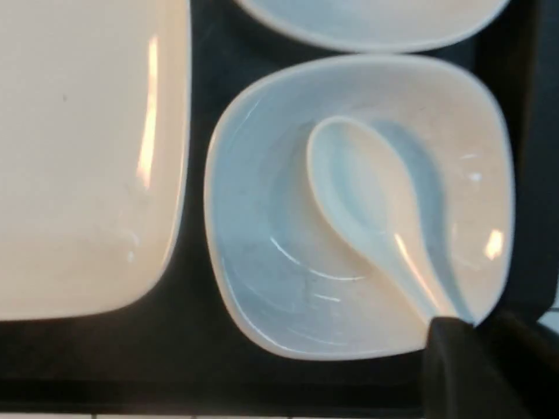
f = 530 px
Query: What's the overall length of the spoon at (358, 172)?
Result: approx. 0.088 m
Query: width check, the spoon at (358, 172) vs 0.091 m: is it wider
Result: no
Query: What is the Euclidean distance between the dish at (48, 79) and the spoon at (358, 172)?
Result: approx. 0.142 m
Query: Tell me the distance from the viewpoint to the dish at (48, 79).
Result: approx. 0.227 m
